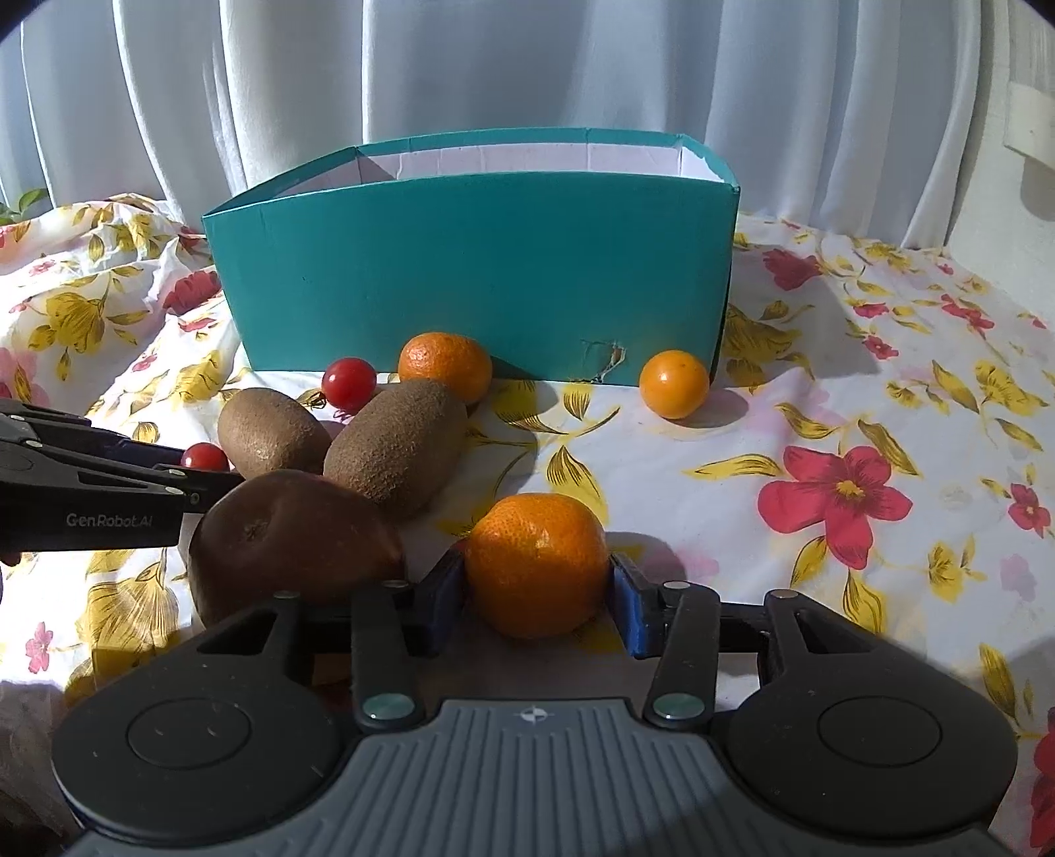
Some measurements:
[INFO] the small orange fruit at (536, 554) width, estimated: 0.037m
[INFO] estimated 3D distance, the teal box at (580, 251) to the floral cloth at (862, 459): 0.167m
[INFO] the small orange fruit at (536, 554) ↔ the cherry tomato at (349, 382) distance: 0.157m
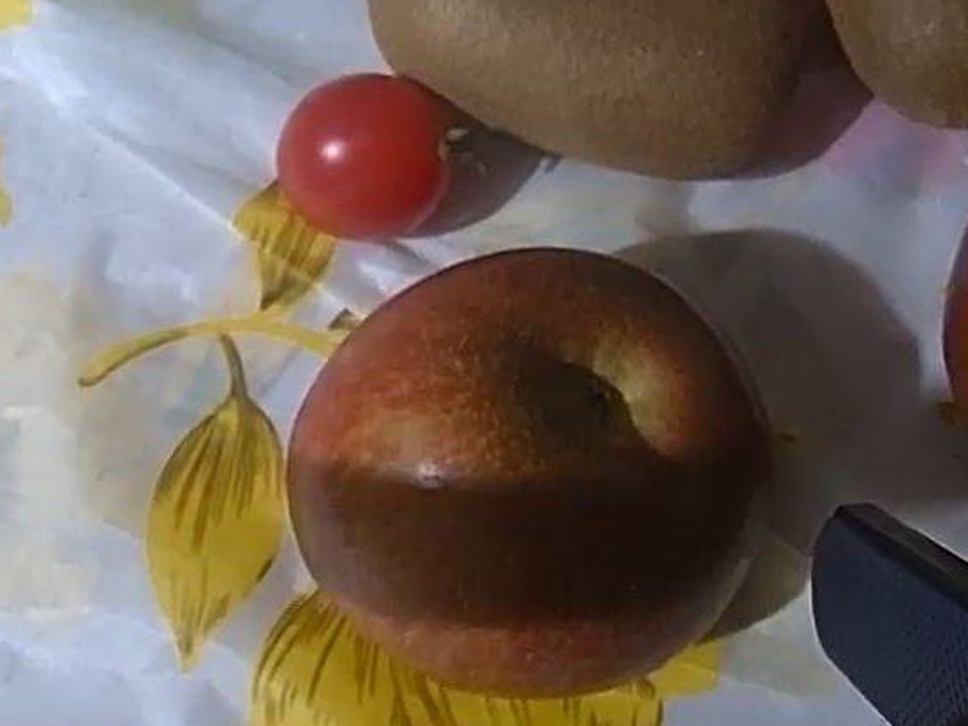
[INFO] the russet apple-like fruit at (526, 462) width, estimated: 0.063m
[INFO] estimated 3D distance, the red cherry tomato at (360, 152) to the russet apple-like fruit at (526, 462): 0.070m
